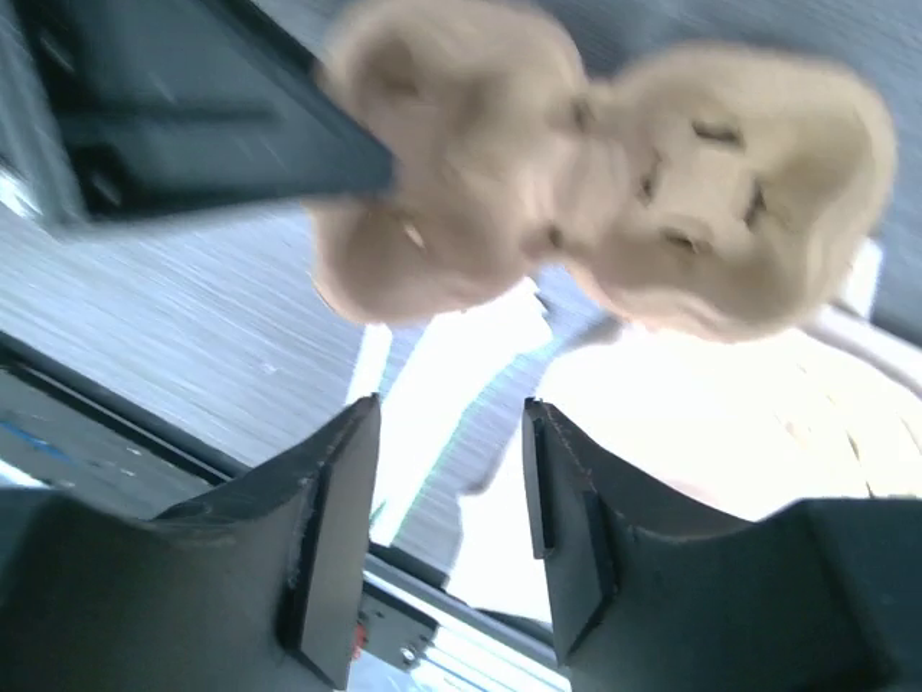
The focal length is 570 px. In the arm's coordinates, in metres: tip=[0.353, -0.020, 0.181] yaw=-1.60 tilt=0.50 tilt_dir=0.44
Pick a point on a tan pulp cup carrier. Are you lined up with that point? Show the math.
Tan pulp cup carrier: at (706, 186)
Where the gripper would land: (533, 249)
Gap right in the picture ≈ 0.071 m
Gap up in the picture ≈ 0.045 m
Picture right, in the arm's axes = (cos(yaw), sin(yaw)) = (cos(-1.60), sin(-1.60)) = (-0.029, -1.000)
Picture up, in the arm's axes = (-sin(yaw), cos(yaw)) = (1.000, -0.029)
Move = gap right · picture right + gap up · picture up = 0.071 · (-0.029, -1.000) + 0.045 · (1.000, -0.029) = (0.043, -0.072) m
Target = tip + move = (0.353, -0.020) + (0.043, -0.072) = (0.396, -0.092) m
Distance to move = √(0.043² + (-0.072)²) = 0.084 m
Lined up (within 0.02 m)? 0.084 ≥ 0.02, so no
